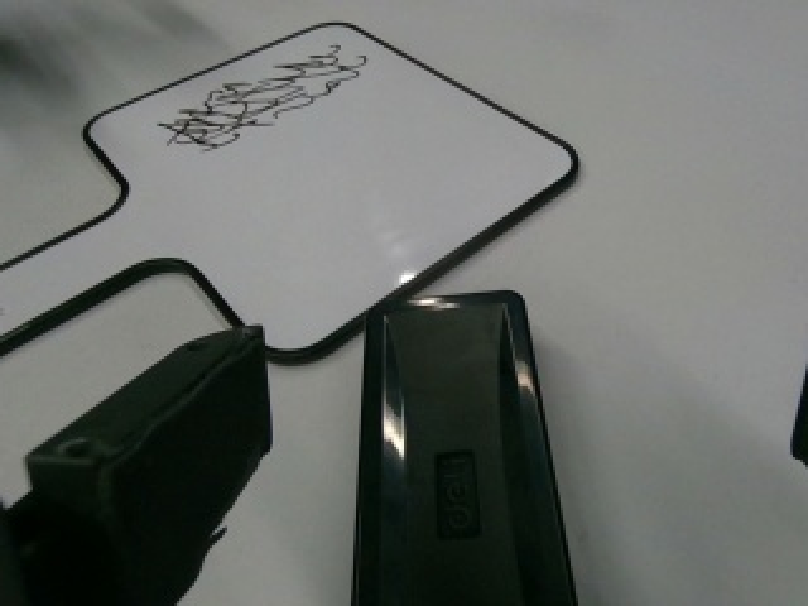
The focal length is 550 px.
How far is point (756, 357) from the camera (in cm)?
18.2
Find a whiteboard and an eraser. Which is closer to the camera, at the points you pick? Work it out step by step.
Whiteboard: pixel (319, 178), depth ~ 24.3 cm
Eraser: pixel (453, 443), depth ~ 13.9 cm
Compare the depths: 13.9 < 24.3
Closer to the camera: eraser
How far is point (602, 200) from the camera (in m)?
0.231
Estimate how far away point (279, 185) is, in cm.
24.0
